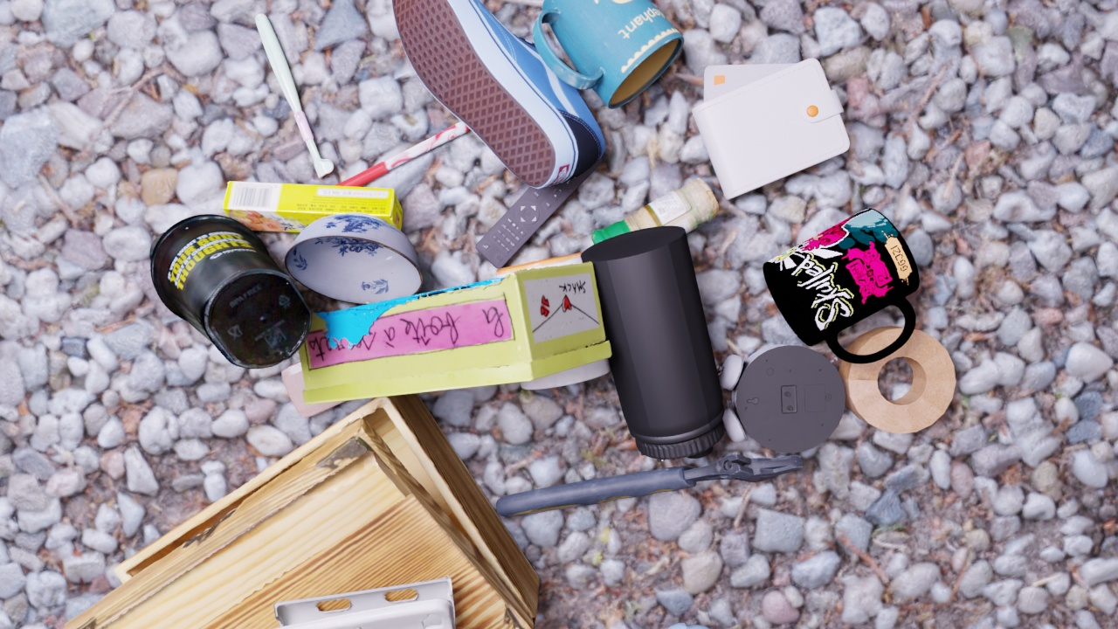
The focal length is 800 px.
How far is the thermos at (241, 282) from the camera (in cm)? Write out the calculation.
Opposite edges: (169, 228), (294, 353)
Actual size across the line of sight ~ 13.9 cm
Size in pixels = sqrt((294 - 169)**2 + (353 - 228)**2) = 177 px
Depth = focal length * actual size / size in pixels = 800 * 13.9 / 177 = 62.8 cm
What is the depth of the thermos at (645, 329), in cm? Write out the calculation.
Opposite edges: (631, 232), (686, 458)
Actual size across the line of sight ~ 19.4 cm
Size in pixels = sqrt((686 - 631)**2 + (458 - 232)**2) = 233 px
Depth = focal length * actual size / size in pixels = 800 * 19.4 / 233 = 66.6 cm
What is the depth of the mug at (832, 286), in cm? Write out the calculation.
Opposite edges: (790, 328), (915, 260)
Actual size across the line of sight ~ 12.1 cm
Size in pixels = sqrt((915 - 790)**2 + (328 - 260)**2) = 142 px
Depth = focal length * actual size / size in pixels = 800 * 12.1 / 142 = 68.2 cm
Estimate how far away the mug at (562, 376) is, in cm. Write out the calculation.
Opposite edges: (541, 260), (568, 385)
Actual size across the line of sight ~ 11.1 cm
Size in pixels = sqrt((568 - 541)**2 + (385 - 260)**2) = 128 px
Depth = focal length * actual size / size in pixels = 800 * 11.1 / 128 = 69.4 cm
